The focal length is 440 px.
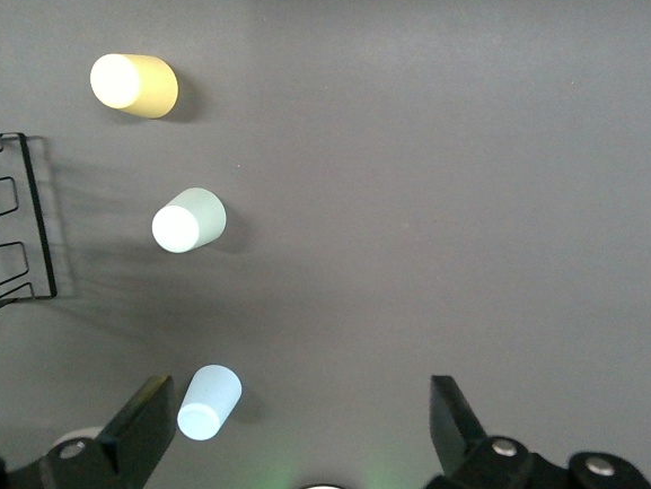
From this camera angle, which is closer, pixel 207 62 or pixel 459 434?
pixel 459 434

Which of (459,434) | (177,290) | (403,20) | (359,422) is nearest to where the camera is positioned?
(459,434)

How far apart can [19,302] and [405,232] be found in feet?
1.876

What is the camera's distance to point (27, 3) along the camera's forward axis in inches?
20.88

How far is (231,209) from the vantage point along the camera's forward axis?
58.7cm

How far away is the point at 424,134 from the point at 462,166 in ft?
0.207

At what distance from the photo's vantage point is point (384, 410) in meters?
0.657

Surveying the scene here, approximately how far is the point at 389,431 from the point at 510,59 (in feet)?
1.779

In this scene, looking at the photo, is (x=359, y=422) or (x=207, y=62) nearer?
(x=207, y=62)

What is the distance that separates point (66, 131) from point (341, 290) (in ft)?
1.398

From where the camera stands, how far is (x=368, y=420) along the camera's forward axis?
662 millimetres

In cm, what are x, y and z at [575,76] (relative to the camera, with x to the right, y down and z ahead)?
(30.2, -20.3, 52.1)

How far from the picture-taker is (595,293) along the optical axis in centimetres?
59.2

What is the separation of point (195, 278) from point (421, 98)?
1.268 ft

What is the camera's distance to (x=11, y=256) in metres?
0.621

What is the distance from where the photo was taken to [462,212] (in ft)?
1.878

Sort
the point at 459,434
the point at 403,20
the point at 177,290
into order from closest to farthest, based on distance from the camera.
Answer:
the point at 459,434, the point at 403,20, the point at 177,290

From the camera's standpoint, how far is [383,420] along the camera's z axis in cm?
66.1

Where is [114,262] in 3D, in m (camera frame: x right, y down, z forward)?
(-0.300, 0.026, 0.616)

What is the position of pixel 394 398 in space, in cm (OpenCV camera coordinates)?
(10.2, 22.7, 65.0)

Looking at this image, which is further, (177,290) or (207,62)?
(177,290)

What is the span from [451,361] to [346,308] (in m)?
0.171

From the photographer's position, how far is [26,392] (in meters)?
0.681
